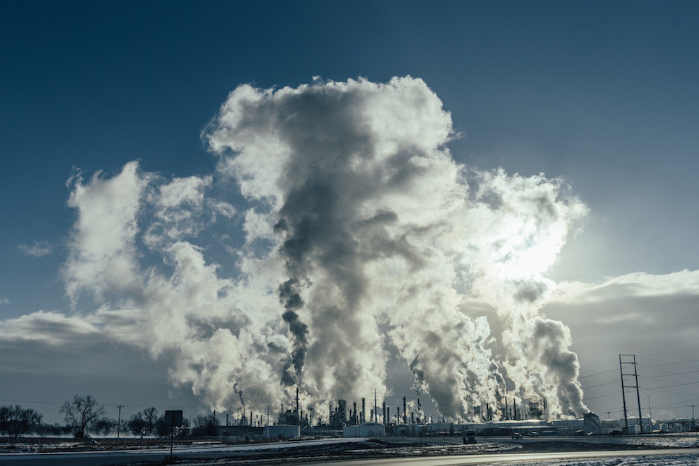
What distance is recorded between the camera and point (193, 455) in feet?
180

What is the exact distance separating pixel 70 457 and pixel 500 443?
57.0 meters

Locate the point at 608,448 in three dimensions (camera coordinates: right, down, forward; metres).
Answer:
(27.70, 23.10, 57.22)

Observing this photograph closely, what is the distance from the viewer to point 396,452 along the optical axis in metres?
56.3

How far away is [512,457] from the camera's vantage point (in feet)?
146

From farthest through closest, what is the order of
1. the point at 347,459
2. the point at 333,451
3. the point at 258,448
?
the point at 258,448
the point at 333,451
the point at 347,459

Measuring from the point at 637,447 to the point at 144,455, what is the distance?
54704 millimetres

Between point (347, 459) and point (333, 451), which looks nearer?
point (347, 459)

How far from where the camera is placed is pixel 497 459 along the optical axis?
140 ft

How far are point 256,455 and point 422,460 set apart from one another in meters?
20.3

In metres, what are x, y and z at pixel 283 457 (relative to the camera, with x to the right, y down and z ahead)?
(-6.01, 20.49, 48.72)

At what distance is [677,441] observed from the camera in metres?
72.1

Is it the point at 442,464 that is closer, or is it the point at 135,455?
the point at 442,464

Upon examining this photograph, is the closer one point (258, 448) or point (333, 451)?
point (333, 451)

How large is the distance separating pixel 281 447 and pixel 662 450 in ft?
155

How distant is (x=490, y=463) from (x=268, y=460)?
18.8 meters

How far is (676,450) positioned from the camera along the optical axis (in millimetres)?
49750

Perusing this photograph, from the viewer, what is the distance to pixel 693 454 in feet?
143

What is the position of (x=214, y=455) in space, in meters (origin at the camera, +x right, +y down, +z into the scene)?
(-13.68, 22.60, 54.41)

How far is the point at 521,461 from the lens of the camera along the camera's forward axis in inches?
1551

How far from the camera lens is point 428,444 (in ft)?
257

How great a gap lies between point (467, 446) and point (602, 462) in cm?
3574

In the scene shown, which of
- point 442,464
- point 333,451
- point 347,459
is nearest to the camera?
point 442,464
